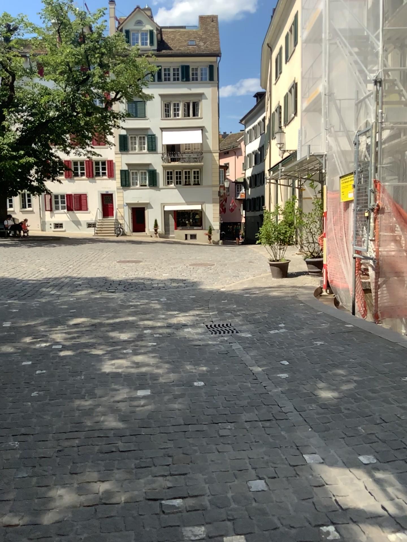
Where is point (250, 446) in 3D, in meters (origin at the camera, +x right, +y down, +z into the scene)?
(0.28, 1.10, 2.80)

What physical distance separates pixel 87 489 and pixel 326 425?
1.62 meters

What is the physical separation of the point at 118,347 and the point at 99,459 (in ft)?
7.51

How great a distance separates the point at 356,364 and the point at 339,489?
201cm

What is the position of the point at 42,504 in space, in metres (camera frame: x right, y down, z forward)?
(-0.80, 1.16, 2.22)

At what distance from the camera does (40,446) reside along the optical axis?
278 cm

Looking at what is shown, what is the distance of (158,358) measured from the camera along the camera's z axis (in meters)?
4.55

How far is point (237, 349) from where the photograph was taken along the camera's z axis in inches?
191

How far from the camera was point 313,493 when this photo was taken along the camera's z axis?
7.59 feet

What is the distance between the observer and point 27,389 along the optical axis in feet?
12.1

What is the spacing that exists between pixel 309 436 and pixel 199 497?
970 mm

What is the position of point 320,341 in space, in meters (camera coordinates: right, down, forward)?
(1.28, 0.79, 4.97)

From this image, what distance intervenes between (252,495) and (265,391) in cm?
144

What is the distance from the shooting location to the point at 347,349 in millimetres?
4641

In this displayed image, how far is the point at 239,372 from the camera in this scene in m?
4.16

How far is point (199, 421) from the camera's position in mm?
3143

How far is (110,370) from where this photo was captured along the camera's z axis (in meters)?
4.16
